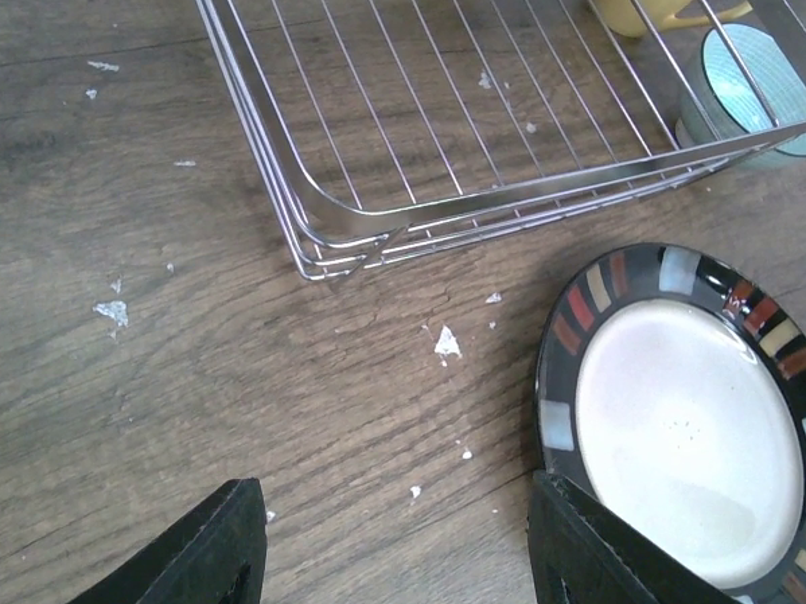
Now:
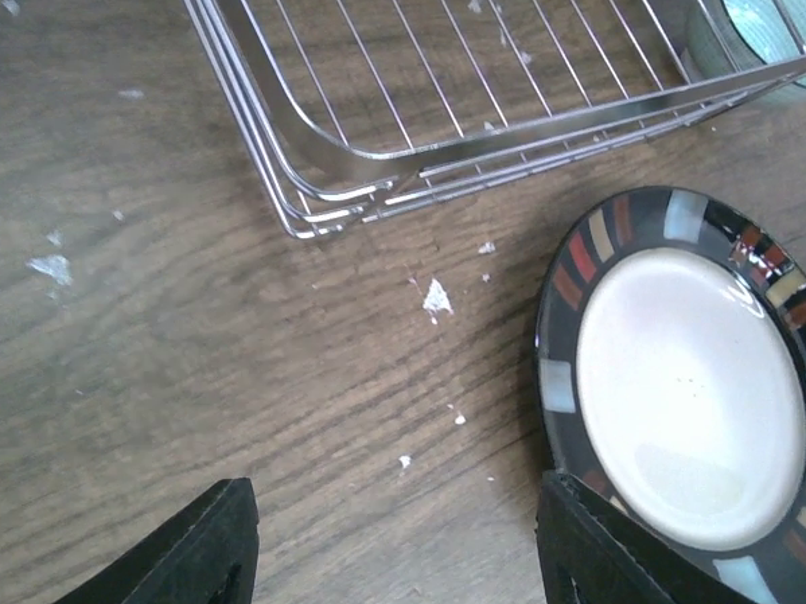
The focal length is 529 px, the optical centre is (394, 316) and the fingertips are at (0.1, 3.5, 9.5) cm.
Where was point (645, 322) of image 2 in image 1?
[643, 367]
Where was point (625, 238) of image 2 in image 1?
[621, 290]
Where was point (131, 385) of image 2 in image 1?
[175, 415]
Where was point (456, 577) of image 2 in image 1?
[462, 603]
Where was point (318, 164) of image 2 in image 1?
[326, 220]
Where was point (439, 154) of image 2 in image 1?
[434, 209]
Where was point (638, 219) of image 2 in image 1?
[634, 273]
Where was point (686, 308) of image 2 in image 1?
[682, 355]
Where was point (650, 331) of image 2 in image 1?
[648, 376]
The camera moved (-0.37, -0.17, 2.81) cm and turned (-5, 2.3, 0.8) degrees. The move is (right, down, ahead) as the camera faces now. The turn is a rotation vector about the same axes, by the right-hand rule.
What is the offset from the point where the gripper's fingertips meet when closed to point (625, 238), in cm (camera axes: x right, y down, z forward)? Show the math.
In image 1: (621, 290)
Lens distortion: small
Without the rotation = (621, 290) rotated by (5, -2.3, -0.8) degrees = (597, 241)
Disparity in x = 597 - 625 = -28 px
Pixels from centre = 597 - 394 = 203 px
Depth = (focal length * move right - pixels from centre * move ahead) / disparity = (529 * (-0.37) - 203 * 2.81) / (-28) = (-195.73 - 570.43) / (-28) = -766.16 / (-28) = 27.4 cm
Right of the camera = (x - centre x) * depth / focal length = (625 - 394) * 27.4 / 529 = 12.0 cm
Down from the camera = (y - centre y) * depth / focal length = (238 - 316) * 27.4 / 529 = -4.0 cm
Offset = (right, down, depth) - fingertips = (12.0, -4.0, 27.4) - (0.1, 3.5, 9.5) = (11.9, -7.5, 17.9) cm
Between the fingers? no
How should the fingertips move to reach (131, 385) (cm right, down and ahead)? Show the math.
In image 1: (175, 415)
Lens distortion: small
Without the rotation = (175, 415) rotated by (5, -2.3, -0.8) degrees = (154, 372)
Disparity in x = 154 - 131 = 23 px
Pixels from centre = 154 - 394 = -240 px
Depth = (focal length * move right - pixels from centre * move ahead) / disparity = (529 * (-0.37) - (-240) * 2.81) / 23 = (-195.73 - (-674.4)) / 23 = 478.67 / 23 = 20.8 cm
Right of the camera = (x - centre x) * depth / focal length = (131 - 394) * 20.8 / 529 = -10.3 cm
Down from the camera = (y - centre y) * depth / focal length = (385 - 316) * 20.8 / 529 = 2.7 cm
Offset = (right, down, depth) - fingertips = (-10.3, 2.7, 20.8) - (0.1, 3.5, 9.5) = (-10.4, -0.8, 11.3) cm
Between the fingers? no
